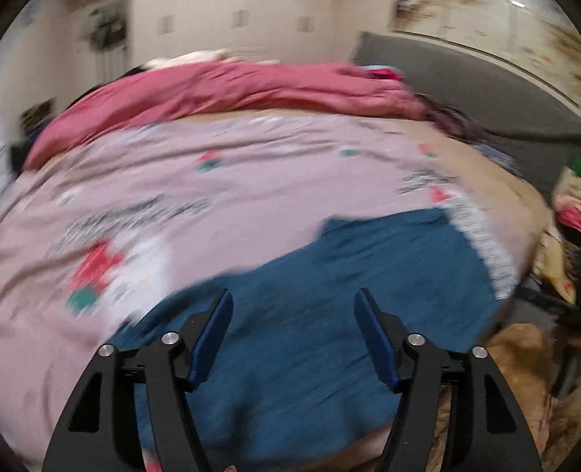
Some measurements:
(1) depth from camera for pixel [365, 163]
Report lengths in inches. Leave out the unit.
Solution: 18.4
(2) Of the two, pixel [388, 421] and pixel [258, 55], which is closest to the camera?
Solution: pixel [388, 421]
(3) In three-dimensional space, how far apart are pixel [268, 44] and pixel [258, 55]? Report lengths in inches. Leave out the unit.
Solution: 7.1
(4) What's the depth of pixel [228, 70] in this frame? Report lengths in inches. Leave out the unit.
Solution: 27.7
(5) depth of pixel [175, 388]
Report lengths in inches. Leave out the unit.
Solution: 1.9
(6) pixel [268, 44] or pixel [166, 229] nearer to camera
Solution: pixel [166, 229]
